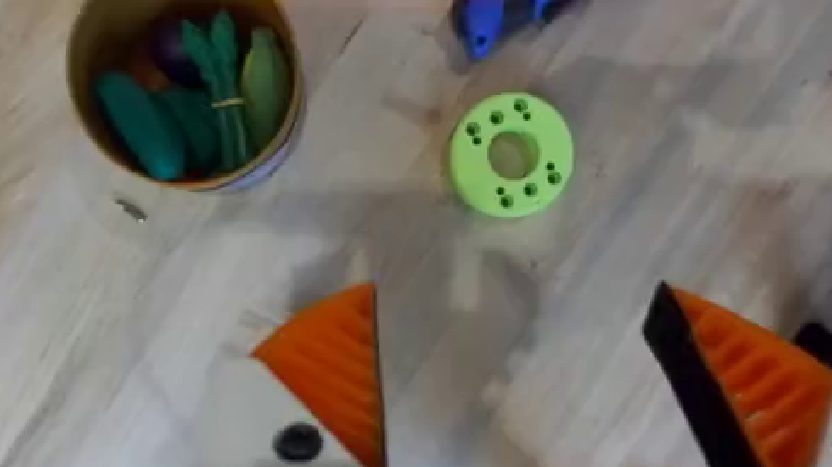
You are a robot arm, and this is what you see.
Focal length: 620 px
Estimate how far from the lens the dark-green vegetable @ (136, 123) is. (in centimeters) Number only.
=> 38.9
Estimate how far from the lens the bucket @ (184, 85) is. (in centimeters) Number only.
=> 43.2
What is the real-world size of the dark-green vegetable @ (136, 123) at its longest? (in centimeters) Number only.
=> 7.8
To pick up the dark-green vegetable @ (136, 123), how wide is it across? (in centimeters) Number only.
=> 2.9
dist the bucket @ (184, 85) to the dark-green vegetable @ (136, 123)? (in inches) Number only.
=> 2.4
